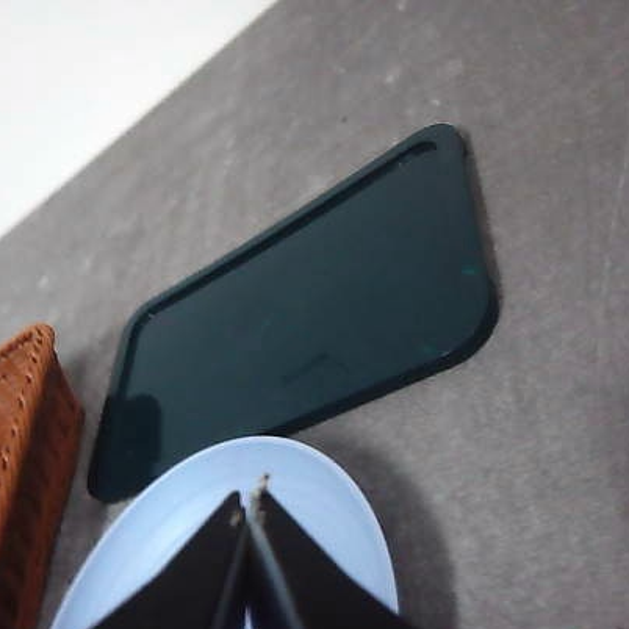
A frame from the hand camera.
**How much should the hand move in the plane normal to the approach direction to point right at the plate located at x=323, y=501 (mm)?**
right 29 millimetres / down 79 millimetres

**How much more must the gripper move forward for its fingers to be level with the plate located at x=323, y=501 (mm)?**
about 143 millimetres

